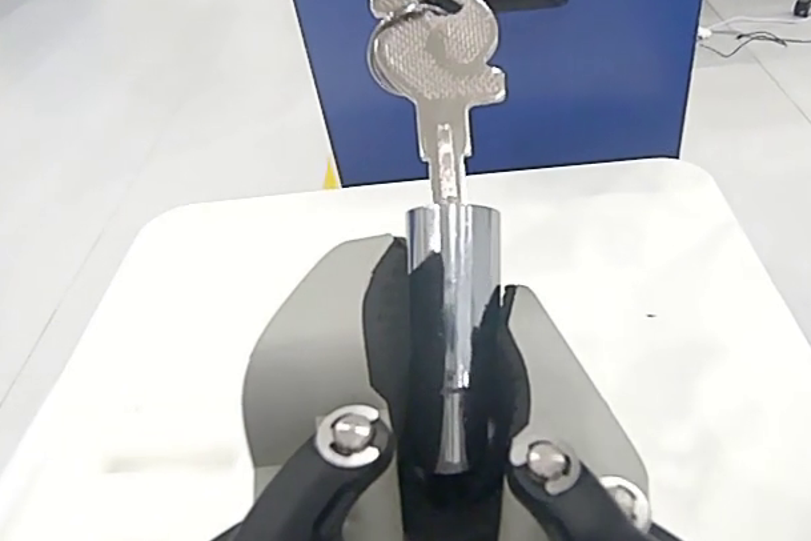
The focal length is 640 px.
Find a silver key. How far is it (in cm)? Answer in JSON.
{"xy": [437, 36], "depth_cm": 13.5}
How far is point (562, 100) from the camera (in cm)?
68.6
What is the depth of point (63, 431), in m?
0.45
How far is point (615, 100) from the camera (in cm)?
68.5
